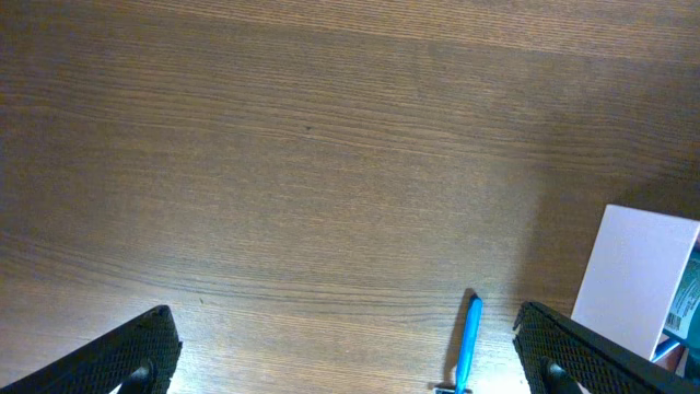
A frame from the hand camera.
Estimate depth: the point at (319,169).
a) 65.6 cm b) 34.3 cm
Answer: b) 34.3 cm
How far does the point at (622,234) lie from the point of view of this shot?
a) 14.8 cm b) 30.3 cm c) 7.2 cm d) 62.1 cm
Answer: b) 30.3 cm
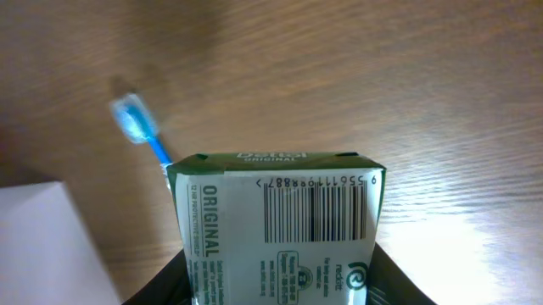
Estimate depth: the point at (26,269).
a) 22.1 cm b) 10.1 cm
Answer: a) 22.1 cm
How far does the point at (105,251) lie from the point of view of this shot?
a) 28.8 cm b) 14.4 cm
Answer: a) 28.8 cm
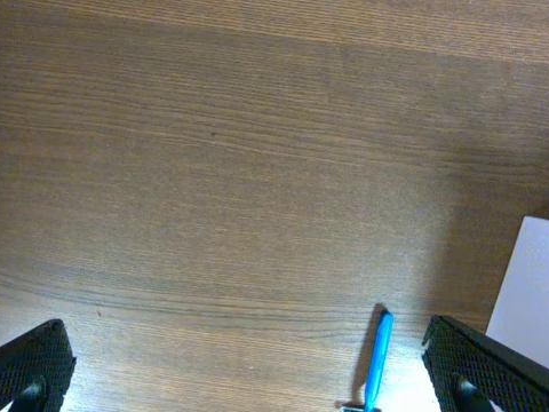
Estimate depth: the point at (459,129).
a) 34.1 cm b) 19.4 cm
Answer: a) 34.1 cm
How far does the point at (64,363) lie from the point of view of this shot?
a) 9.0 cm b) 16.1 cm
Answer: a) 9.0 cm
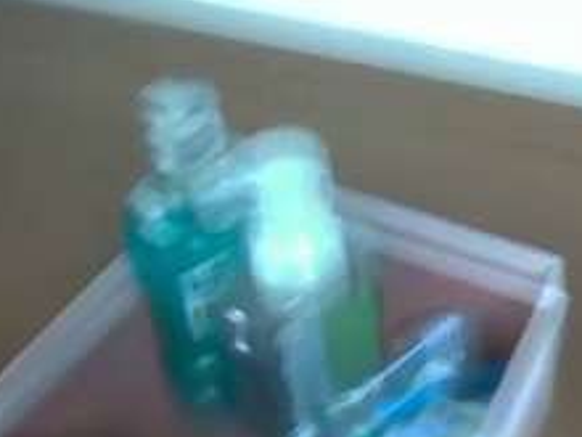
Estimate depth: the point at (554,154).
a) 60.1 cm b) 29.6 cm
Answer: a) 60.1 cm
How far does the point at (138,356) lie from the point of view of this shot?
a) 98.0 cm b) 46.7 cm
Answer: b) 46.7 cm
